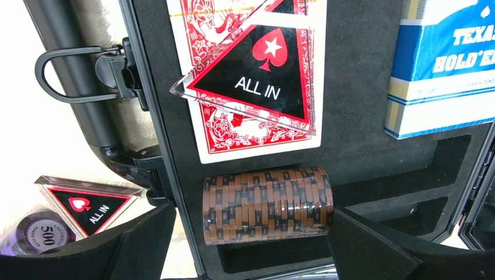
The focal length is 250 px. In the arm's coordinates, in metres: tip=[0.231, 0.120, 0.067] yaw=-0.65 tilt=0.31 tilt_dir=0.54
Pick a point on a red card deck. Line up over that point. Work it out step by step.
Red card deck: pixel (222, 131)
Spot straight below the gripper: (248, 205)
Error right in the image ~ -0.012 m
Error up in the image ~ 0.047 m
Image right, in the arm's axes = (cos(yaw), sin(yaw)) = (cos(-0.65), sin(-0.65)) = (0.796, -0.605)
Image up, in the arm's axes = (-sin(yaw), cos(yaw)) = (0.605, 0.796)
Move = error right * image right + error up * image up = -0.012 * (0.796, -0.605) + 0.047 * (0.605, 0.796) = (0.019, 0.045) m
Target = tip + move = (0.231, 0.120) + (0.019, 0.045) = (0.250, 0.165) m
Length of the move = sqrt(0.019**2 + 0.045**2) = 0.049 m
Lined up before moving (within 0.02 m)? 0.049 >= 0.02, so no
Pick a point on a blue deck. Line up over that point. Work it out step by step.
Blue deck: pixel (444, 64)
Spot straight below the gripper: (248, 205)
Error right in the image ~ 0.099 m
Error up in the image ~ 0.076 m
Image right, in the arm's axes = (cos(yaw), sin(yaw)) = (cos(-0.65), sin(-0.65)) = (0.796, -0.605)
Image up, in the arm's axes = (-sin(yaw), cos(yaw)) = (0.605, 0.796)
Move = error right * image right + error up * image up = 0.099 * (0.796, -0.605) + 0.076 * (0.605, 0.796) = (0.125, 0.001) m
Target = tip + move = (0.231, 0.120) + (0.125, 0.001) = (0.356, 0.121) m
Length of the move = sqrt(0.125**2 + 0.001**2) = 0.125 m
Lined up before moving (within 0.02 m)? 0.125 >= 0.02, so no
